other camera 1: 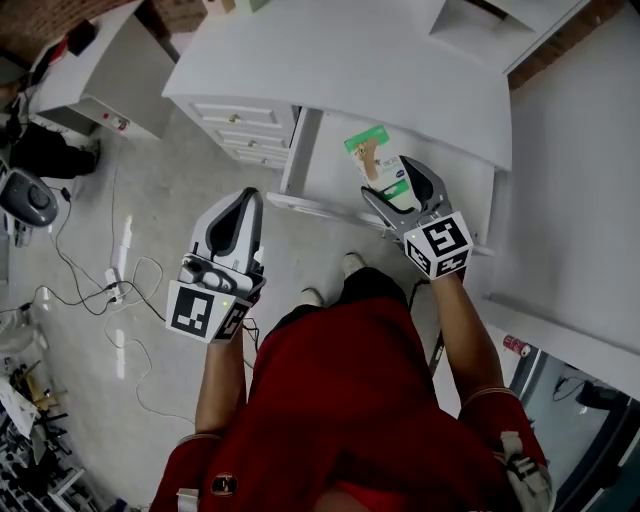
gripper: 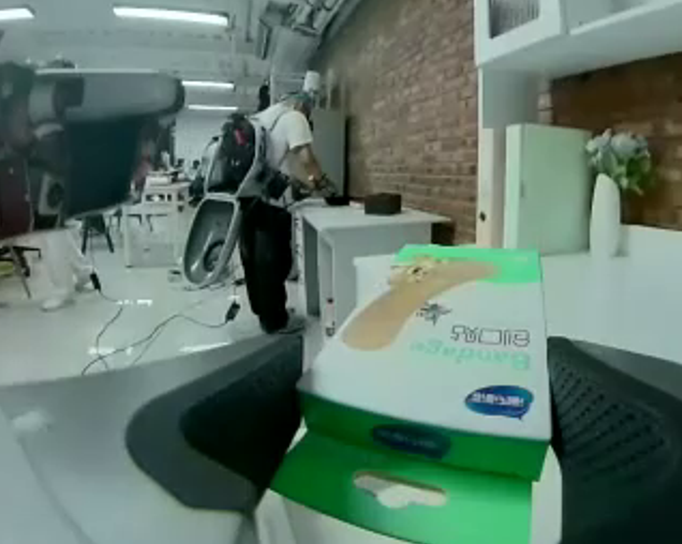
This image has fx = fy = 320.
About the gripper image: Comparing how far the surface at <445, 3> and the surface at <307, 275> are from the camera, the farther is the surface at <307, 275>.
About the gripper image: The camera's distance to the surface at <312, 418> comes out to 0.09 m.
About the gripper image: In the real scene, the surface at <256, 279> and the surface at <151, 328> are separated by 0.84 m, point to point.
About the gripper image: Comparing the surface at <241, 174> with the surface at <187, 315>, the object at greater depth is the surface at <187, 315>.
